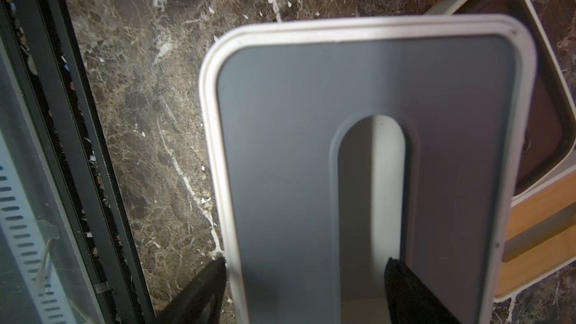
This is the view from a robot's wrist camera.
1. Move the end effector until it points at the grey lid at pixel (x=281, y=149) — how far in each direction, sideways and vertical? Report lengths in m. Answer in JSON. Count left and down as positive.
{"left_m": 0.008, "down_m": -0.052}
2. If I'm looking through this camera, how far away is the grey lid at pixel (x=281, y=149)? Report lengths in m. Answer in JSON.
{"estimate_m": 0.078}
